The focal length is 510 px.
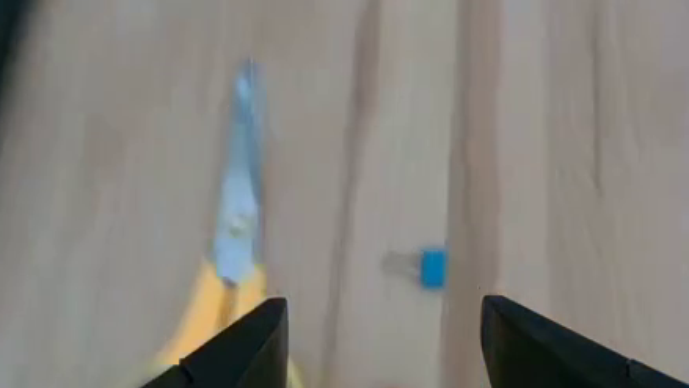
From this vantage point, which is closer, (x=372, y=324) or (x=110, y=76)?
(x=372, y=324)

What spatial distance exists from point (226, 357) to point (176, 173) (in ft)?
0.51

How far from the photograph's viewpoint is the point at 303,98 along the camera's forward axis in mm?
237

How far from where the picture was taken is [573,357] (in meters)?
0.07

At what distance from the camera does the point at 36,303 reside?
191 millimetres

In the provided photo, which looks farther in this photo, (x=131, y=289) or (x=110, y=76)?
(x=110, y=76)

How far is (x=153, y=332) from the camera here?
194 mm

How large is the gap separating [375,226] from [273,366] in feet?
0.45

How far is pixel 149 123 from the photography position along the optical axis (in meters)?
0.22

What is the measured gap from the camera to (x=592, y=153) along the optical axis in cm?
24.8

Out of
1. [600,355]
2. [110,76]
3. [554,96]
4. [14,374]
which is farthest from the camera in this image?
[554,96]

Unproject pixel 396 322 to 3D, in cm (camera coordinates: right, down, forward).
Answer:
(2.1, 5.3, 20.8)

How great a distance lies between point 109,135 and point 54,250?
53 millimetres

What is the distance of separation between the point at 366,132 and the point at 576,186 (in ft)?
0.34

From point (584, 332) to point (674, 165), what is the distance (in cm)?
10.0

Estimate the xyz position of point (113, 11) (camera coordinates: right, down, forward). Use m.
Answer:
(-0.108, -0.085, 0.239)

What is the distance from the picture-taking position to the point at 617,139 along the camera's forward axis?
25.3cm

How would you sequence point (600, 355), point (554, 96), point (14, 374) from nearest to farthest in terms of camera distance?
point (600, 355), point (14, 374), point (554, 96)

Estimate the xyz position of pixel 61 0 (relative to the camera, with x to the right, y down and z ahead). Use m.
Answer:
(-0.132, -0.090, 0.237)

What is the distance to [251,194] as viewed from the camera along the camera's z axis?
214mm

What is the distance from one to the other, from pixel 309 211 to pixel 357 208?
0.81 inches

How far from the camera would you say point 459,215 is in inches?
8.96

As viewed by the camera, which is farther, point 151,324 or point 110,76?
point 110,76
